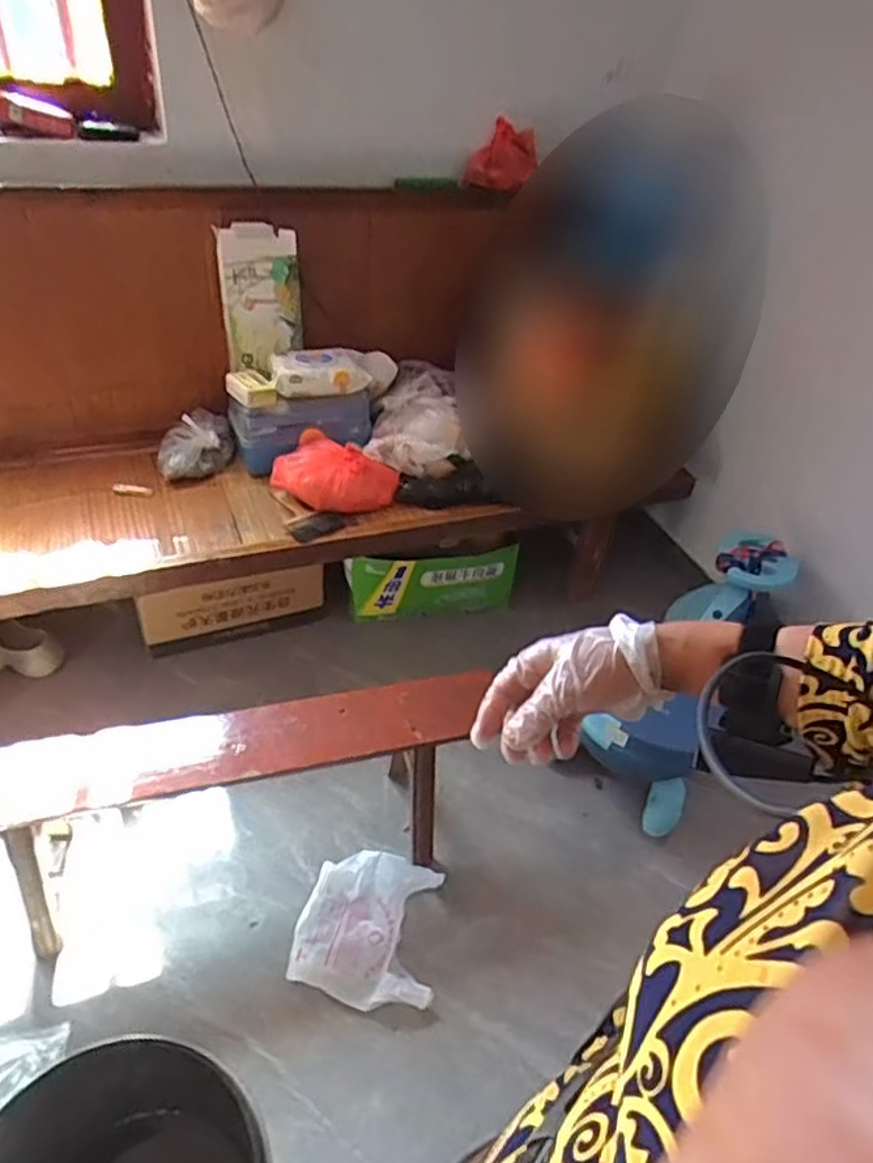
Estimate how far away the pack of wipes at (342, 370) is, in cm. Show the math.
Edges: (270, 373), (397, 373)
Real size ~ 30.2 cm
Size in the image = 397 - 270 = 127 px
Focal length ~ 730 px
Distance = focal length * real size / size in the image = 730 * 30.2 / 127 = 173.6 cm
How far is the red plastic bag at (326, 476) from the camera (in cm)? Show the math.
Edges: (281, 455), (386, 507)
Real size ~ 26.9 cm
Size in the image = sqrt((386 - 281)**2 + (507 - 455)**2) = 117 px
Distance = focal length * real size / size in the image = 730 * 26.9 / 117 = 167.8 cm
